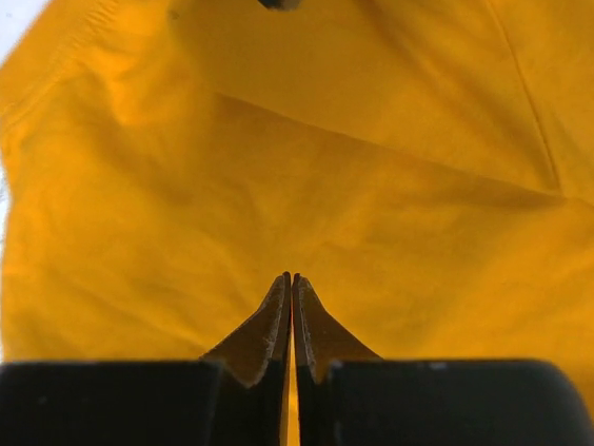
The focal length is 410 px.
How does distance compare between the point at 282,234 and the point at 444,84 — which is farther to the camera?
the point at 282,234

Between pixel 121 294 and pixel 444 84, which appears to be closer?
pixel 444 84

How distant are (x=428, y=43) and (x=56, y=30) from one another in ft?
0.501

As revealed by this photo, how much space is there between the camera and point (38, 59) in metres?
0.178

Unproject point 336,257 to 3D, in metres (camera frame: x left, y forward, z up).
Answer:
(-0.016, 0.170, -0.014)

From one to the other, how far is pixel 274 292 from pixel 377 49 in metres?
0.098

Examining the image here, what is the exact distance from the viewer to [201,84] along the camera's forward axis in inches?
6.61

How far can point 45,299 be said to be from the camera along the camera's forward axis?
7.49 inches

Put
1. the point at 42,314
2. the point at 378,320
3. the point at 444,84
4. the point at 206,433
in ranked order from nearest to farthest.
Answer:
the point at 206,433 → the point at 444,84 → the point at 378,320 → the point at 42,314

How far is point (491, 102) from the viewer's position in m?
0.145

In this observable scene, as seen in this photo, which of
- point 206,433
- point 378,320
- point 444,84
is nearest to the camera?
point 206,433

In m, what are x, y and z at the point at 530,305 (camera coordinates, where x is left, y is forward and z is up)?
(-0.091, 0.159, -0.032)

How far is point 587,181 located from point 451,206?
0.046 m

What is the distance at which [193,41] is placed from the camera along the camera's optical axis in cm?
16.3

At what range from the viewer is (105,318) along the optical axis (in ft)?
0.612

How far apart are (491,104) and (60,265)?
192 mm

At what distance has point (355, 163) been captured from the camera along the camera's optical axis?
0.529 ft

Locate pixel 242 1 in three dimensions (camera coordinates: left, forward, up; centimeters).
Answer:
(2.1, 15.6, 8.4)

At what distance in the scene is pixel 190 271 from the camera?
179 millimetres

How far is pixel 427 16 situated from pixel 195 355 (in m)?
0.165

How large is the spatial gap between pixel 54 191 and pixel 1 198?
0.039 m

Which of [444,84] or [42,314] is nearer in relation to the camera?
[444,84]

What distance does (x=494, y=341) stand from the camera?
163 millimetres
